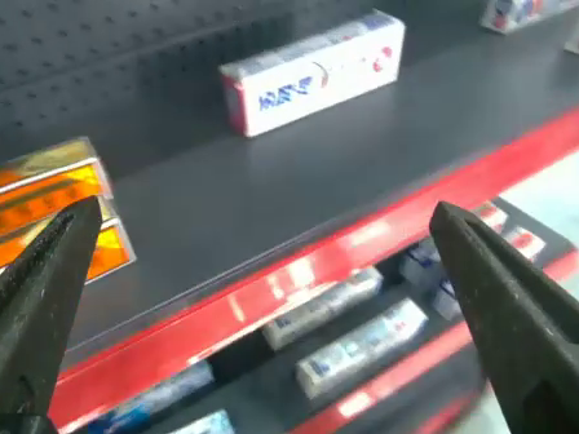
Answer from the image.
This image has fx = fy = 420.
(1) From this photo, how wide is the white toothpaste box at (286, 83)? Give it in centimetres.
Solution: 6.9 centimetres
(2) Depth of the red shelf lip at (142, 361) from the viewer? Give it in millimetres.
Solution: 281 millimetres
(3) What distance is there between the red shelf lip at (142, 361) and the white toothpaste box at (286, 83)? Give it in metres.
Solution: 0.276 metres
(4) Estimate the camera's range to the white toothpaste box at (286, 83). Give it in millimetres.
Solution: 394 millimetres
